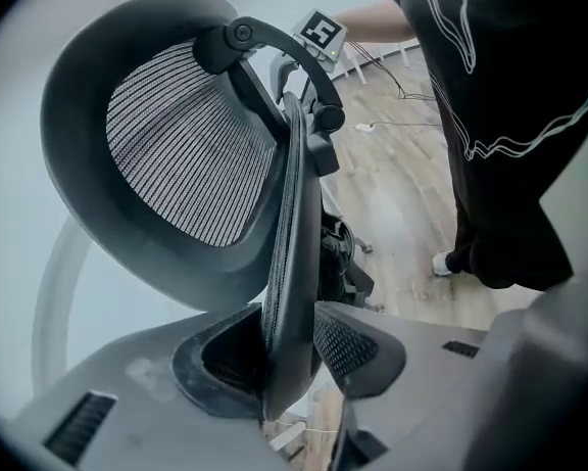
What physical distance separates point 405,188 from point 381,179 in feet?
0.72

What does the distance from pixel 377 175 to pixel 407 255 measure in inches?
28.20

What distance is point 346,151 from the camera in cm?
149.7

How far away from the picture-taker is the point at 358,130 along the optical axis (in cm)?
150.4

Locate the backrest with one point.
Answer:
[297,275]

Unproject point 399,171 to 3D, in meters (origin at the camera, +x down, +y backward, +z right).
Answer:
(-0.511, -1.069, 0.865)

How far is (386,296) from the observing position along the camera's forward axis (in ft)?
2.84

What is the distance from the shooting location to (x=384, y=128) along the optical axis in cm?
129.5

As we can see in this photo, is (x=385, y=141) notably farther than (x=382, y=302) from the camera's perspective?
Yes

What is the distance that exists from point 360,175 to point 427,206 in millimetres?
625

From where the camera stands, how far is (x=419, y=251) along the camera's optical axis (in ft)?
2.73

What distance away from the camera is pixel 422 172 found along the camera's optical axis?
95.0 cm

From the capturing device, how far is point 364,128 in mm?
1457

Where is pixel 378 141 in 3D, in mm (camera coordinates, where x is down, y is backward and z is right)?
(-922, -1290, 852)

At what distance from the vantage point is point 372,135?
1359 mm

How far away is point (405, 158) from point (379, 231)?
695mm
